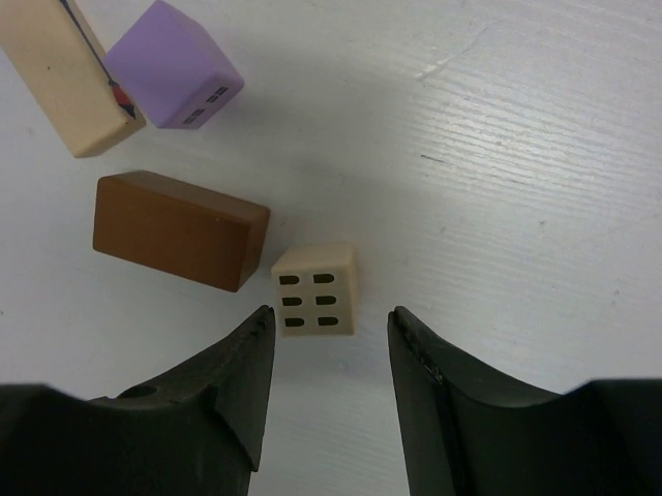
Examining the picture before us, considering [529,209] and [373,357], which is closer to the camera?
[529,209]

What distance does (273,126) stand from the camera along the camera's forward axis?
0.17 meters

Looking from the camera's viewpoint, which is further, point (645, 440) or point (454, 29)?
point (454, 29)

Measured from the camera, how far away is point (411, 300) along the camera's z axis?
0.18 meters

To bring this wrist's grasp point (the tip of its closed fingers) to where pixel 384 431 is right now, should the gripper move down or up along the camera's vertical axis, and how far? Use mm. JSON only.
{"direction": "down", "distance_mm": 66}

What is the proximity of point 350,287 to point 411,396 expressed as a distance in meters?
0.05

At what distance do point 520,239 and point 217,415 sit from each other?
138 mm

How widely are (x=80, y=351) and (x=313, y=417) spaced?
0.408 ft

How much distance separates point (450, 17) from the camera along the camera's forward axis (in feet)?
0.48

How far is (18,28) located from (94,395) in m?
0.17

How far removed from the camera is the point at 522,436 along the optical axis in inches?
1.88

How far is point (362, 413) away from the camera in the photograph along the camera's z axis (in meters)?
0.20

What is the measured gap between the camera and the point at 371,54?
0.15m

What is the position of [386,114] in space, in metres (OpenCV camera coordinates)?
(0.020, -0.053, 0.159)

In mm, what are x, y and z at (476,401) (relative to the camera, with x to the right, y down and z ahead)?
(22, 23, 63)

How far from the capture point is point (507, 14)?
0.14 metres

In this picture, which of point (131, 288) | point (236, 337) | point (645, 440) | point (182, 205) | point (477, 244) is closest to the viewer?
point (645, 440)

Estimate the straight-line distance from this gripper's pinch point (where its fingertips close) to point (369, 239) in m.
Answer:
0.04

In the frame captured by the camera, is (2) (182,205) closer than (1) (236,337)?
No

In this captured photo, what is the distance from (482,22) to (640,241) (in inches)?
4.17

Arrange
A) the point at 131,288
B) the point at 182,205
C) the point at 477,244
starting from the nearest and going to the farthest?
the point at 182,205, the point at 477,244, the point at 131,288

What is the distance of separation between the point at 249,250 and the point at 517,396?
4.33 inches

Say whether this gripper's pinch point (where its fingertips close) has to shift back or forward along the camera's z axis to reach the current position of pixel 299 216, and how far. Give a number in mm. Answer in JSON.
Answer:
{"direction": "forward", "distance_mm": 25}

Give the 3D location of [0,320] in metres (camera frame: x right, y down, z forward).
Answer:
(-0.172, 0.036, 0.206)

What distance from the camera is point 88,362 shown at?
20.7cm

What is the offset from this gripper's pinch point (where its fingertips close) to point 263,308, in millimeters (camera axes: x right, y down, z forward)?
(-24, -3, -4)

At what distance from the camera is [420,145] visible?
0.16m
